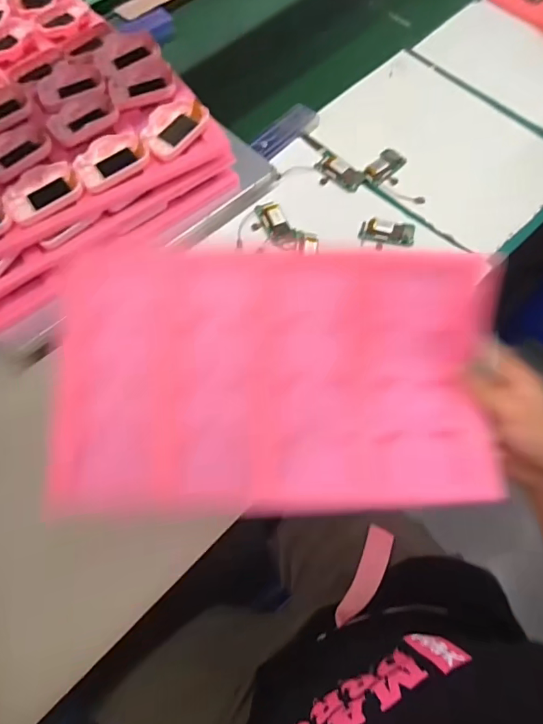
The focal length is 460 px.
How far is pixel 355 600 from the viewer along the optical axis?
536 mm

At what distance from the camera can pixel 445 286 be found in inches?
15.42

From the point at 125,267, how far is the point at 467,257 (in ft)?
1.341

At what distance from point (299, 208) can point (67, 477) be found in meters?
0.460

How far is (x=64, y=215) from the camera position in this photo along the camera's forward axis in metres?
0.524

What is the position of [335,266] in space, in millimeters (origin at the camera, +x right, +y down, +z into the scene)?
(60, -91, 430)

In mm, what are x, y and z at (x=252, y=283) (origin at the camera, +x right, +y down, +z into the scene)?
(-18, -74, 433)

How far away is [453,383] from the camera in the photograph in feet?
1.277

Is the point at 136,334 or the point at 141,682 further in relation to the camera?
the point at 141,682

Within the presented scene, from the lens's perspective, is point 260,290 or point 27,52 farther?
point 27,52

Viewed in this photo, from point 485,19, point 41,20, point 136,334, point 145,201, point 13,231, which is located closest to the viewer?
point 136,334

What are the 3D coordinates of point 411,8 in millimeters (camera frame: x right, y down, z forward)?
(255, -643, 827)

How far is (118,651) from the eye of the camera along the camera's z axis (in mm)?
598

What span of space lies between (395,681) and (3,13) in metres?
0.979

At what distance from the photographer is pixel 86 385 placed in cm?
39.0

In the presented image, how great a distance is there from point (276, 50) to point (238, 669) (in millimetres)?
993

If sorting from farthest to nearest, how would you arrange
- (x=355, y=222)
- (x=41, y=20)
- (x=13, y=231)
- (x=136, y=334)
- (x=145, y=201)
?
(x=41, y=20), (x=355, y=222), (x=145, y=201), (x=13, y=231), (x=136, y=334)

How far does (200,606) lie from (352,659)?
0.249 meters

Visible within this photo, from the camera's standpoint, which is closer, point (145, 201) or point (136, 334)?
point (136, 334)

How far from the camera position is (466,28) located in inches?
31.12

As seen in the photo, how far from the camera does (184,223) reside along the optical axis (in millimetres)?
596

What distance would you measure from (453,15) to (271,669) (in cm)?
104.7

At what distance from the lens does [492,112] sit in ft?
2.301
